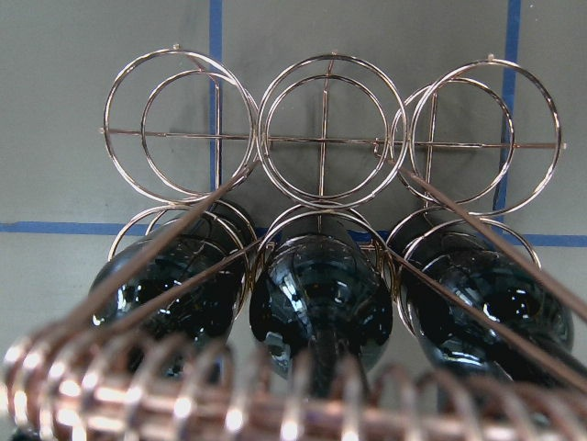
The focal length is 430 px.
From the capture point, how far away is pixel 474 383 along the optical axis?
0.132 m

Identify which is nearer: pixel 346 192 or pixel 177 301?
pixel 177 301

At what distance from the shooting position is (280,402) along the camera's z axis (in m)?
0.106

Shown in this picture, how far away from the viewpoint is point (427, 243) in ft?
0.885

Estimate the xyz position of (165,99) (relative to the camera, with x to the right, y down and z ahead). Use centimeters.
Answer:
(-10.7, -10.0, 35.2)

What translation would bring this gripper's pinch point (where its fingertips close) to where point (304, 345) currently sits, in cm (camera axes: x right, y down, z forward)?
(-0.8, -0.7, 1.2)

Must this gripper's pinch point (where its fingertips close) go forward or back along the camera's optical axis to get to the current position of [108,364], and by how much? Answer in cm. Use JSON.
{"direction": "back", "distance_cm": 2.8}

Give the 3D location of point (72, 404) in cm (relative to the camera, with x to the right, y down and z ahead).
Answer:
(-6.1, 5.0, 11.6)

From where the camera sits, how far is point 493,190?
1.165 feet

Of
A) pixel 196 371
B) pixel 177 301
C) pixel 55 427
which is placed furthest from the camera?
pixel 177 301

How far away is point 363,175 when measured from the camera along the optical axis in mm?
355

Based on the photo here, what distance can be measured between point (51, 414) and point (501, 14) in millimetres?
383

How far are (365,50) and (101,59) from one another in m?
0.215

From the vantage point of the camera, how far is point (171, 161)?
359 mm

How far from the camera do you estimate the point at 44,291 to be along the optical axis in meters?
0.379

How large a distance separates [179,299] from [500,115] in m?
0.292

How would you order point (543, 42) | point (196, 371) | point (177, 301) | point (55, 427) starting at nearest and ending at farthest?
point (55, 427), point (196, 371), point (177, 301), point (543, 42)

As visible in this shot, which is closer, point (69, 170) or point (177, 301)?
point (177, 301)

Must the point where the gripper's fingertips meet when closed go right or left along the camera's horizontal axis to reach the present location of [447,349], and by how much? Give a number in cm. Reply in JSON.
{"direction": "right", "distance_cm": 6.4}

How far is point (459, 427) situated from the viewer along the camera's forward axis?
4.64 inches

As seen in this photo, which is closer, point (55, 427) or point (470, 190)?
point (55, 427)

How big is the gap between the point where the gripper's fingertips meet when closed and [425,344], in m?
0.092

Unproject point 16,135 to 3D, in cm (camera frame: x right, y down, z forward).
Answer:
(-23.7, -7.2, 36.0)

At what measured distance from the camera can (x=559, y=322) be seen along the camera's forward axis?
193mm

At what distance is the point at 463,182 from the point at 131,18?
0.991 ft

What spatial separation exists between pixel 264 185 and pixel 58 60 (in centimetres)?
19.8

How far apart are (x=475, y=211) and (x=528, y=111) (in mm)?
90
